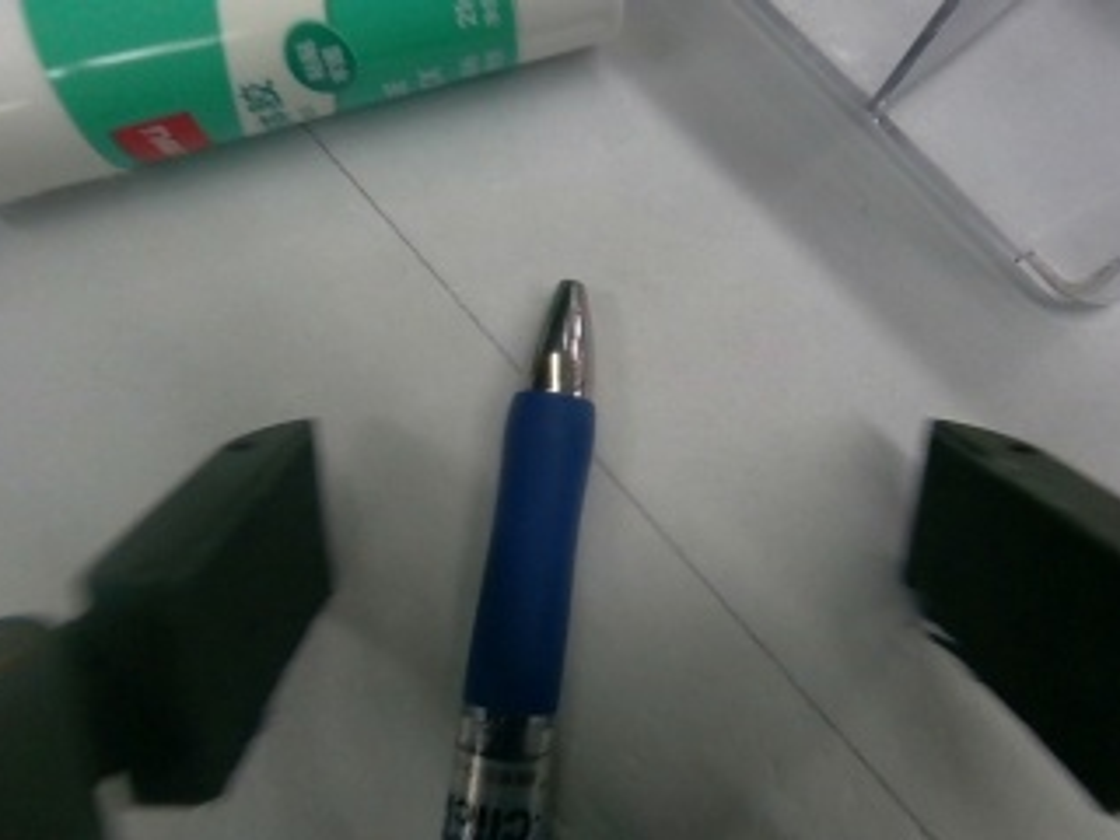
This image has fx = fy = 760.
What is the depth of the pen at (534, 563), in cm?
9.0
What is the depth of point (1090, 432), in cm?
10.5
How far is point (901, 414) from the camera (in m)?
0.105
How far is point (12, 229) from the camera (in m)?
0.110
